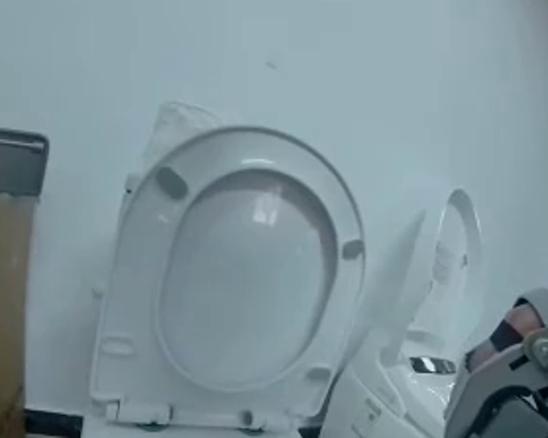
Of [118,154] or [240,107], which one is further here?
[240,107]

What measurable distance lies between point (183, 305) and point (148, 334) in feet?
0.19

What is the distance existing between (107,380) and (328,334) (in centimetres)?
31.8

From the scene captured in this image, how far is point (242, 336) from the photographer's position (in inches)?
14.76

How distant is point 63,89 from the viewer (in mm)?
496

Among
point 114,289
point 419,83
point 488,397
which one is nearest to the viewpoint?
point 488,397

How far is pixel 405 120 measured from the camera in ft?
2.83

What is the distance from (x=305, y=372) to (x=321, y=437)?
590 mm

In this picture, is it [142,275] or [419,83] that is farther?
[419,83]

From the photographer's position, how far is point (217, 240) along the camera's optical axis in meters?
0.36

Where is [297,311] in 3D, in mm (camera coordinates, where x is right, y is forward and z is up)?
(36, 410, -129)

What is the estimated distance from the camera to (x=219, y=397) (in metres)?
0.36

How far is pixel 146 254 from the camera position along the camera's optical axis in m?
0.31

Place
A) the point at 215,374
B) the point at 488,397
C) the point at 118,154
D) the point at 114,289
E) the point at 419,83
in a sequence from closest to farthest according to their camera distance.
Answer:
the point at 488,397, the point at 114,289, the point at 215,374, the point at 118,154, the point at 419,83

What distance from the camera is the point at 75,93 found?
19.99 inches

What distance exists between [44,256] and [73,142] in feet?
0.80

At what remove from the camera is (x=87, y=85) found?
51.6 cm

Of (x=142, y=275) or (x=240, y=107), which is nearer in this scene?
(x=142, y=275)

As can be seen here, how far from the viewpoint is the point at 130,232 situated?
30.4cm

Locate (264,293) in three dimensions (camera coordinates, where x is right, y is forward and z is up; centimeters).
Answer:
(-1.2, 39.0, -9.9)

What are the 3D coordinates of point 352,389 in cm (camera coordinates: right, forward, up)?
(23.9, 74.6, -46.9)

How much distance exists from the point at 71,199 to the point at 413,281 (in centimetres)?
82.0

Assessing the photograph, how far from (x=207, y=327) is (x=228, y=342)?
0.04 metres
